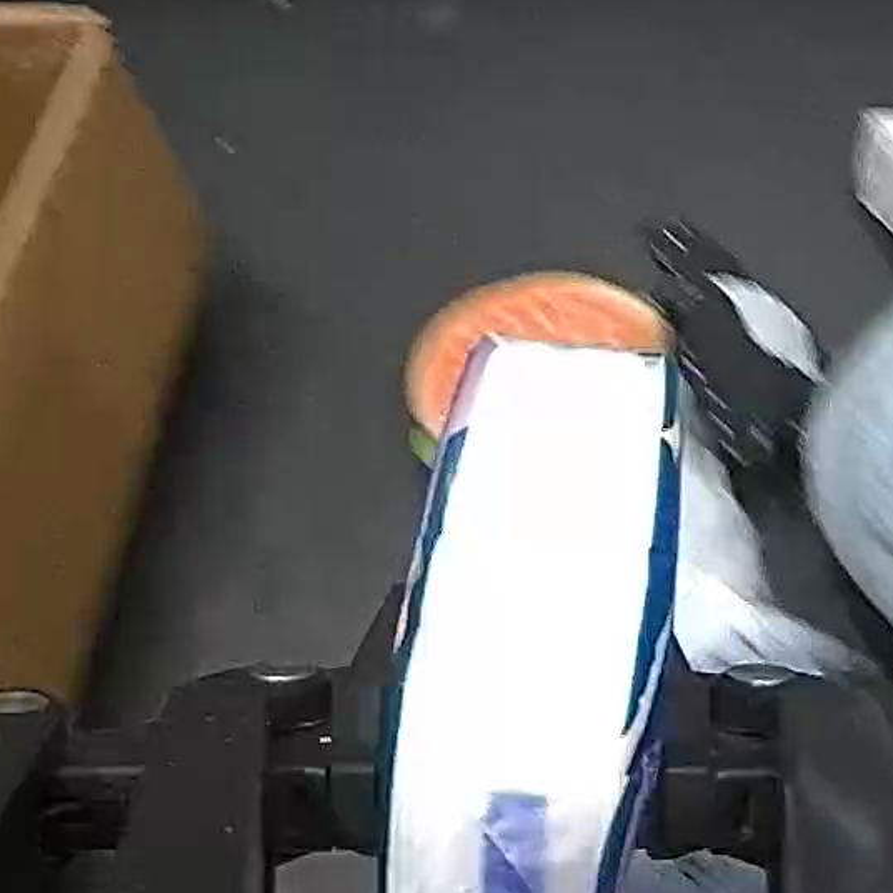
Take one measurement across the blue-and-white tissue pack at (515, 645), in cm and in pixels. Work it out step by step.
True span ≈ 2.1 cm
Edge pixels: (400, 625), (663, 673)
Span in the image = √((663 − 400)² + (673 − 625)²) = 267 px
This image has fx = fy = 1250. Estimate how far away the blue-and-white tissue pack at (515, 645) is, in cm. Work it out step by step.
Distance from the camera = focal length × true span / span in the image = 1250 × 2.1 / 267 = 9.8 cm
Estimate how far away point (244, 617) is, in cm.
27.6
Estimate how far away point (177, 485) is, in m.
0.30
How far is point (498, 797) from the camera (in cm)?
8.8
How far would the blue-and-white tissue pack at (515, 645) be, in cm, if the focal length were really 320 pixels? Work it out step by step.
Distance from the camera = focal length × true span / span in the image = 320 × 2.1 / 267 = 2.5 cm
